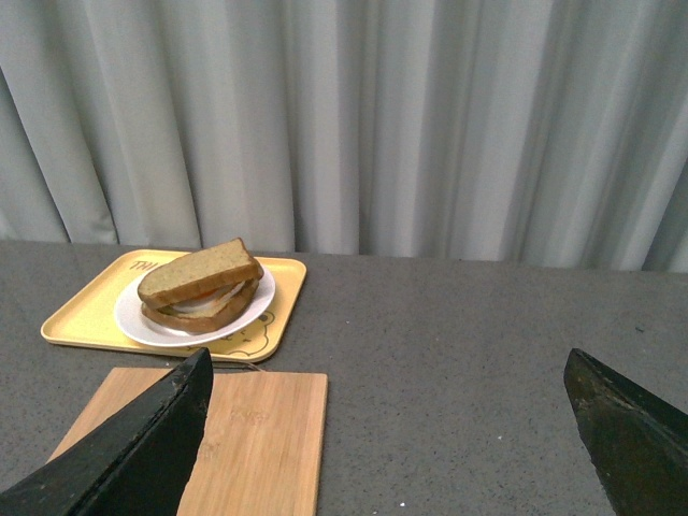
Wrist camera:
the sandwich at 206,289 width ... 0.15 meters
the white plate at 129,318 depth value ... 0.52 meters
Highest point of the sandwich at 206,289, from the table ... 0.09 meters
